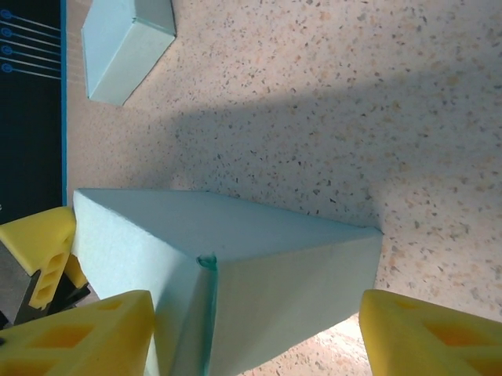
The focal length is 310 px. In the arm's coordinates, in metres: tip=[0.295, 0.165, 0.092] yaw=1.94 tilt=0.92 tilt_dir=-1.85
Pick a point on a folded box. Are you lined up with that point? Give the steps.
Folded box: pixel (122, 44)
Going straight down, the gripper lands at: (256, 305)
Error right in the image ~ -0.225 m
Error up in the image ~ 0.184 m
Image right, in the arm's axes = (cos(yaw), sin(yaw)) = (cos(1.94), sin(1.94)) = (-0.361, 0.933)
Image up, in the arm's axes = (-sin(yaw), cos(yaw)) = (-0.933, -0.361)
Move = error right * image right + error up * image up = -0.225 * (-0.361, 0.933) + 0.184 * (-0.933, -0.361) = (-0.090, -0.276) m
Goal = tip + move = (0.295, 0.165) + (-0.090, -0.276) = (0.205, -0.111) m
Length of the move = sqrt((-0.090)**2 + (-0.276)**2) = 0.290 m
Lined up (within 0.02 m)? 0.290 >= 0.02, so no
